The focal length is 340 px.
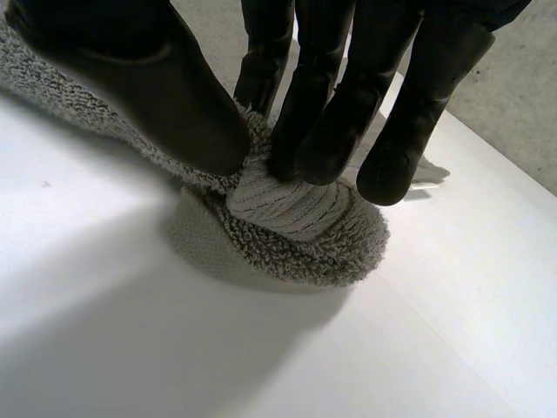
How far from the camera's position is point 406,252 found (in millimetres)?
223

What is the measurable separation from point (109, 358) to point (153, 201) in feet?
0.223

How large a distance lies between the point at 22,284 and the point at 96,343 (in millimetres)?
31

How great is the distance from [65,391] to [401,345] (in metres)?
0.142

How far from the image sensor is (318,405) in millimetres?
129

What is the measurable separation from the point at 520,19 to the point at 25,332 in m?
0.716

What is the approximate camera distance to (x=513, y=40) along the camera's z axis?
549 mm

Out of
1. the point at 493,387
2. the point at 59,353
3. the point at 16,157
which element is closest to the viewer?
the point at 59,353

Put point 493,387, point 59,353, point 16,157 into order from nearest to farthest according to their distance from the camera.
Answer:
point 59,353
point 16,157
point 493,387

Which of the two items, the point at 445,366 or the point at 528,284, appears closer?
the point at 445,366

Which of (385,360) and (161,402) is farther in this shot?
(385,360)

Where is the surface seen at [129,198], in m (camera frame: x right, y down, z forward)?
(-0.064, -0.003, 0.149)

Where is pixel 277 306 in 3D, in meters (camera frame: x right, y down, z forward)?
(0.001, 0.043, 0.146)

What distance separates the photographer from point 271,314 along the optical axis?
14.3 cm

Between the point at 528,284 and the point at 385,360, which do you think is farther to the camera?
the point at 528,284

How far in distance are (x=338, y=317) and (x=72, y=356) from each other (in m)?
0.107

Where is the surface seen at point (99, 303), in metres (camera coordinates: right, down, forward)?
(-0.060, 0.033, 0.117)

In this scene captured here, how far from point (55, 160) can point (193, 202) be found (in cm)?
6.1

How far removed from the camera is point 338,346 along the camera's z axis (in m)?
0.149

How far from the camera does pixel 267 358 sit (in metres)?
0.131

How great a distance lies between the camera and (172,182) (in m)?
0.164

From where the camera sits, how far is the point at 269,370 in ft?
0.421

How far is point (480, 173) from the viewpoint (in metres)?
0.445
